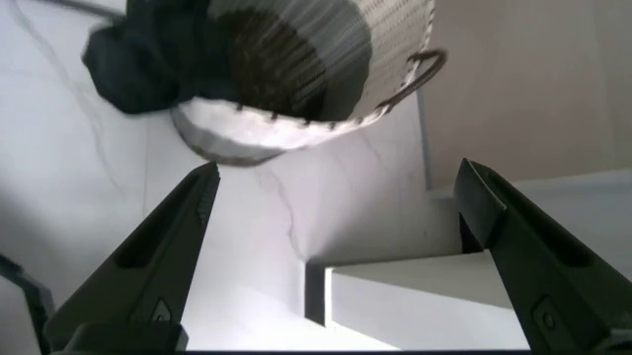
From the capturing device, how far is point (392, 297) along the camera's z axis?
65.1 centimetres

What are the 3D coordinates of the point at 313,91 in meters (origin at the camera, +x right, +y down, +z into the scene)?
(0.002, -0.223, 0.820)

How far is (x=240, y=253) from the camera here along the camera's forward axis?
0.787 m

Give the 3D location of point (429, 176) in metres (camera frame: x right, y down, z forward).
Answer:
(0.444, -0.009, 1.226)

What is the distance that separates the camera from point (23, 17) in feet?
1.941

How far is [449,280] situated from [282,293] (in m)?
0.411

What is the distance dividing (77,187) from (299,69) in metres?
0.554

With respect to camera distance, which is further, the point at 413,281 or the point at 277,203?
the point at 277,203

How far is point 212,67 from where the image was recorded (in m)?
0.322

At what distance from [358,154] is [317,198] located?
0.721 ft

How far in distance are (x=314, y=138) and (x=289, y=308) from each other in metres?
0.573

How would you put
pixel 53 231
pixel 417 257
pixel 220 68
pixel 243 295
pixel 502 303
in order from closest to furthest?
1. pixel 220 68
2. pixel 502 303
3. pixel 53 231
4. pixel 243 295
5. pixel 417 257

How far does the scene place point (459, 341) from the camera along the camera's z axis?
20.88 inches

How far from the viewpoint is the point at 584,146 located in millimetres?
884

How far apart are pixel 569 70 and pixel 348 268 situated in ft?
2.772

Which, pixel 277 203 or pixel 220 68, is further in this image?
pixel 277 203

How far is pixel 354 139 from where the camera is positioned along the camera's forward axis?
1.031 m

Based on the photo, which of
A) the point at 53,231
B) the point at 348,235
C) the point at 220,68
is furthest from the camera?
the point at 348,235

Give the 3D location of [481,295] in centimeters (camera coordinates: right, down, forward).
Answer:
(30.0, 20.8, 56.7)

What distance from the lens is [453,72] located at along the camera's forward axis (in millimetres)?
1152

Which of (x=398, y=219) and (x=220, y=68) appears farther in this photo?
(x=398, y=219)

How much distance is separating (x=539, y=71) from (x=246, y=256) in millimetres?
1008

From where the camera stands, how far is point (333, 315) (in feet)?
2.600
